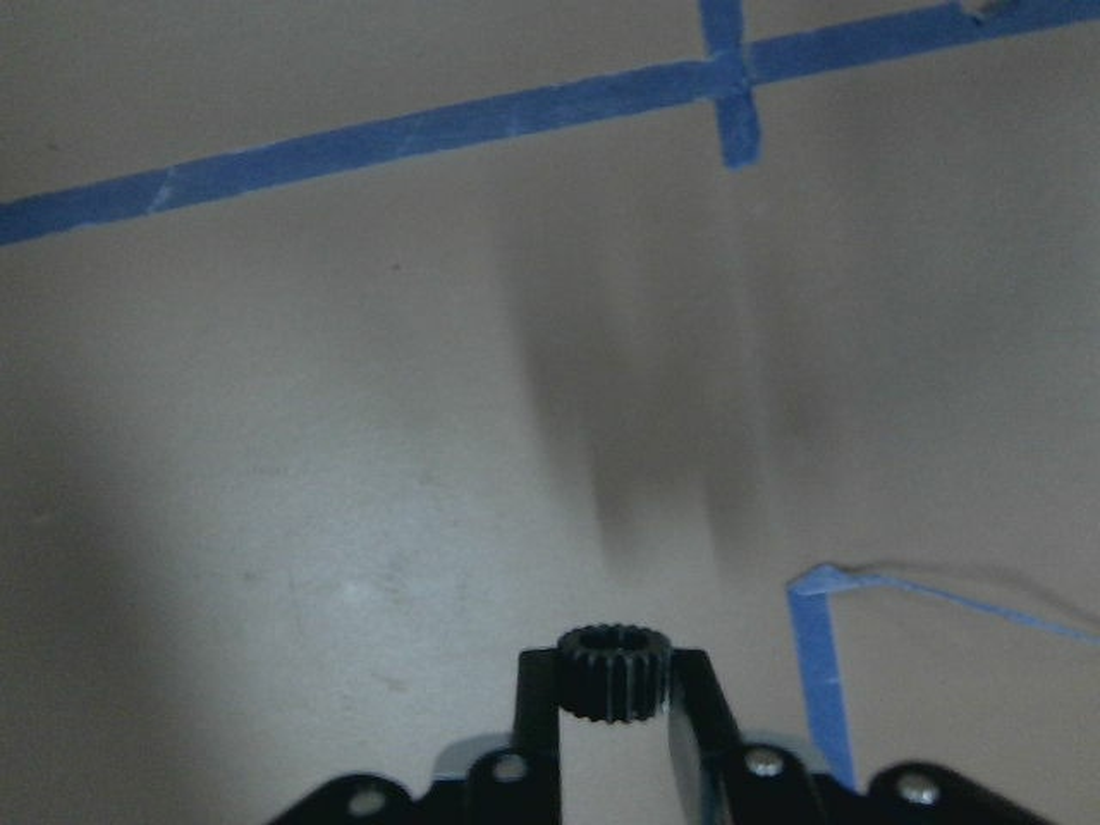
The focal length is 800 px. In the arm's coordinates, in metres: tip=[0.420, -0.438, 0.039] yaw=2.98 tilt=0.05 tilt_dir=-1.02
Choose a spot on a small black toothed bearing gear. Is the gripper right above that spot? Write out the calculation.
Small black toothed bearing gear: pixel (612, 666)
Spot straight below the gripper: (612, 700)
Gap right in the picture ≈ 0.000 m
Gap up in the picture ≈ 0.011 m
Picture right, in the arm's axes = (cos(yaw), sin(yaw)) = (cos(2.98), sin(2.98)) = (-0.987, 0.161)
Picture up, in the arm's axes = (-sin(yaw), cos(yaw)) = (-0.161, -0.987)
Move = gap right × picture right + gap up × picture up = 0.000 × (-0.987, 0.161) + 0.011 × (-0.161, -0.987) = (-0.002, -0.011) m
Target = tip + move = (0.420, -0.438) + (-0.002, -0.011) = (0.418, -0.449) m
Length of the move = √((-0.002)² + (-0.011)²) = 0.011 m
Lined up (within 0.02 m)? 0.011 < 0.02, so yes
